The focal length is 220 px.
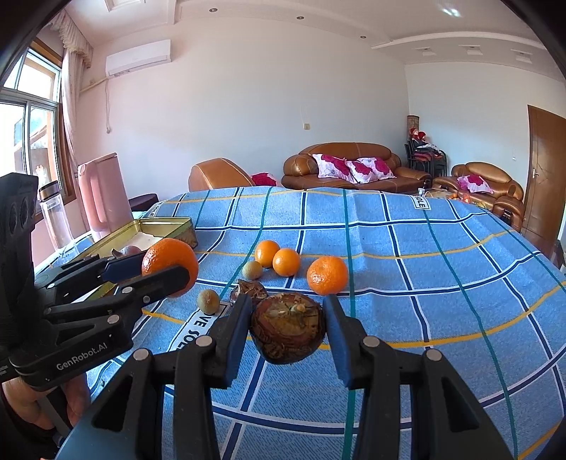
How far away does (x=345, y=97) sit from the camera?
107.00 inches

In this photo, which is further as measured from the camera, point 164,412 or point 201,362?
point 164,412

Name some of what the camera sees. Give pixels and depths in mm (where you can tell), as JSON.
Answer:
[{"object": "pink jug", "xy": [103, 193], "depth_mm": 377}, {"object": "dark brown dried fruit", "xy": [287, 328], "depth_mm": 101}, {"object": "clear bottle", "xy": [54, 216]}, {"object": "brown cracked fruit", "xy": [248, 291]}]

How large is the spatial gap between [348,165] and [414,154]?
180.7cm

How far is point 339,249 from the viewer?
335mm

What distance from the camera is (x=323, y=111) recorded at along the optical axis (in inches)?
105.83

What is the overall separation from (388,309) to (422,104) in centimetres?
471.8

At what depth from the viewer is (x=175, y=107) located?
1.888 metres

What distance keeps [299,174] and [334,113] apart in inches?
49.30

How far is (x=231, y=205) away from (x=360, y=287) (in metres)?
0.320

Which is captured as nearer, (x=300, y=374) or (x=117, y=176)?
(x=300, y=374)

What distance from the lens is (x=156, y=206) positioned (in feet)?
1.665

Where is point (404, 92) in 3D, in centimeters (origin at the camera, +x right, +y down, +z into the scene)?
(243.0, -308.3, 311.2)

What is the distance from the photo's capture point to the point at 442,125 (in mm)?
2791

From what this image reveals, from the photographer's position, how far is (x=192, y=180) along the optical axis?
1.732 m

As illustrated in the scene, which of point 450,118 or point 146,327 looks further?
point 450,118

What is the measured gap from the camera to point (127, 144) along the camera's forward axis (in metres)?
1.801

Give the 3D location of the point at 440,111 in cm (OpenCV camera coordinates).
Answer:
(289.2, -246.1, 271.1)
